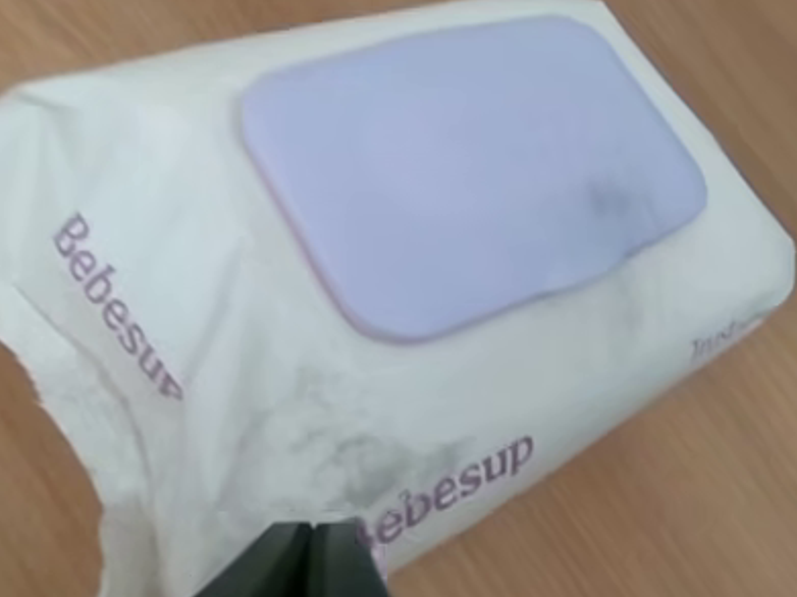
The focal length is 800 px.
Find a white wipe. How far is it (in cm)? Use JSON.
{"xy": [94, 214], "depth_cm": 15.6}
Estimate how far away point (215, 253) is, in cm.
15.3
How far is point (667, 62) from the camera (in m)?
0.35
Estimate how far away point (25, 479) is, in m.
0.19
